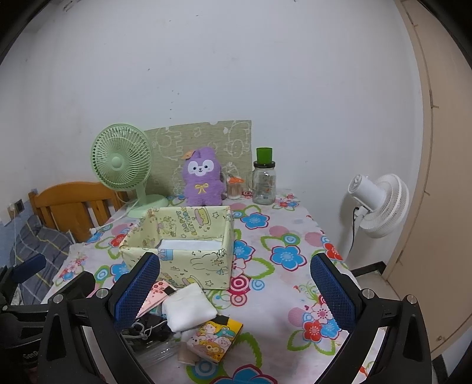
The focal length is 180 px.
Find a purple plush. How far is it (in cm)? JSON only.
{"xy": [202, 177], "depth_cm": 59.2}
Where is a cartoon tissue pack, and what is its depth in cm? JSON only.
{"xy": [215, 339], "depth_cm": 18.9}
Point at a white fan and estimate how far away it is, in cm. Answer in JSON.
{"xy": [377, 203], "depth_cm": 55.9}
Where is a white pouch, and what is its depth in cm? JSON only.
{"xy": [188, 307], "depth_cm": 22.7}
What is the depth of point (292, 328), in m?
0.22
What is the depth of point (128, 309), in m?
0.06
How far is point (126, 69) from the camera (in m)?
0.49
